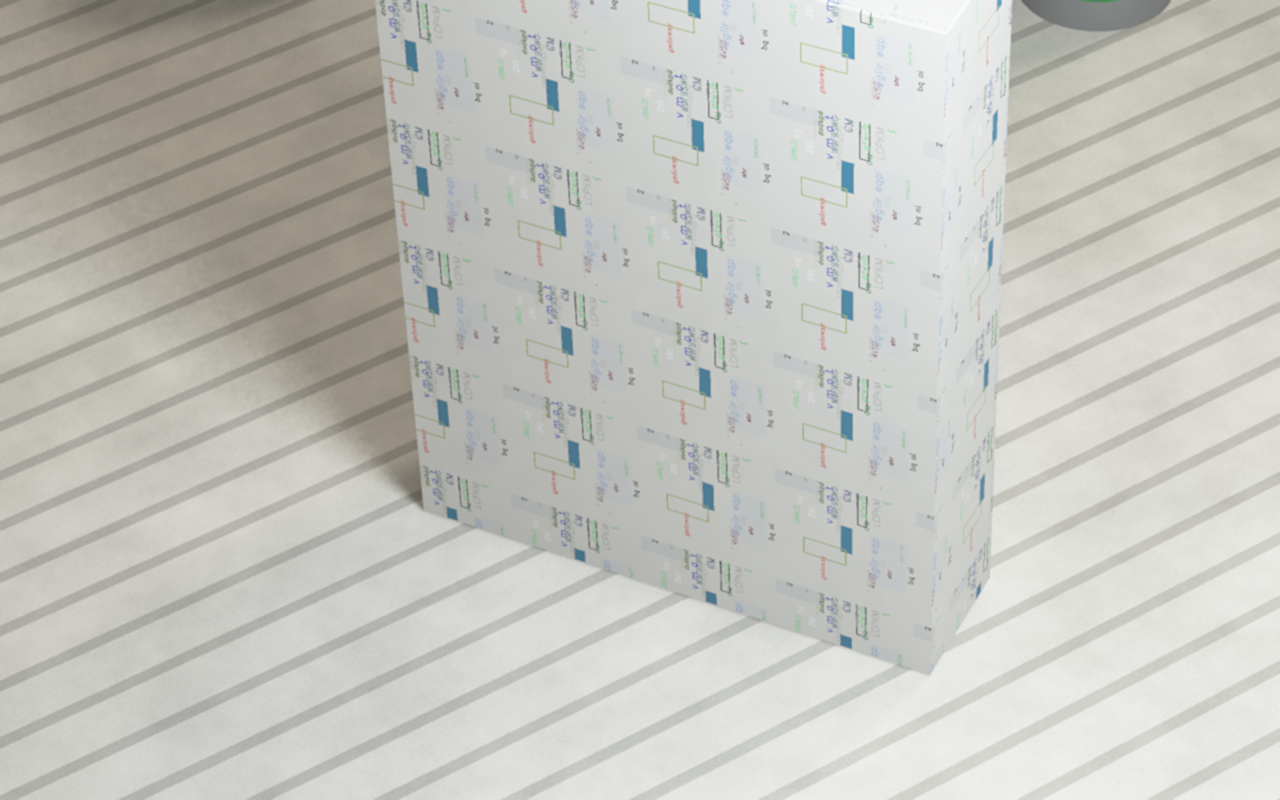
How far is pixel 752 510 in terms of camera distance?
4.343 ft

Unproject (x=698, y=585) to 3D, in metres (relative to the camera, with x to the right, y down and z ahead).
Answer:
(0.021, 0.065, 1.361)

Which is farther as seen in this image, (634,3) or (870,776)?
(870,776)

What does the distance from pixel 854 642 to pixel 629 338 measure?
138 mm

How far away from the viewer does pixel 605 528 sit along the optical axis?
1365 mm

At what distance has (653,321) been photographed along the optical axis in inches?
50.72

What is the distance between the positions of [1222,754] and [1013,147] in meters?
0.34

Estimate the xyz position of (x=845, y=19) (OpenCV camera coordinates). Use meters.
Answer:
(0.062, -0.115, 1.168)

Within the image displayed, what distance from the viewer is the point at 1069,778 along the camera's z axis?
129.7cm

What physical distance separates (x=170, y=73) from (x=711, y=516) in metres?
0.40

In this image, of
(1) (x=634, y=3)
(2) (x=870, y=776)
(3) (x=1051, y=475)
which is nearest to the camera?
(1) (x=634, y=3)

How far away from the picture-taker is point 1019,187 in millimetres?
1536

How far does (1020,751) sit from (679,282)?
0.20m

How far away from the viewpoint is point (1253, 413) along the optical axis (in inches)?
56.33

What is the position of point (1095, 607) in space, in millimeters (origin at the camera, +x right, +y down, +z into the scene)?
(160, 73, 1357)

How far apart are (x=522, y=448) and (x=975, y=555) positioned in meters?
0.16

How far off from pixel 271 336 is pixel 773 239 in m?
0.31

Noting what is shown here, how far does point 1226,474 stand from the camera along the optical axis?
140.6 centimetres

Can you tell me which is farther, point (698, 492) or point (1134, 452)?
point (1134, 452)

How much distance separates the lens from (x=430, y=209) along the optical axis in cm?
130.4

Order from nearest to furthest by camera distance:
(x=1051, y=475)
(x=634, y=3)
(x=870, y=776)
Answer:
1. (x=634, y=3)
2. (x=870, y=776)
3. (x=1051, y=475)

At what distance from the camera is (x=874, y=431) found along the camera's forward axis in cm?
127.2
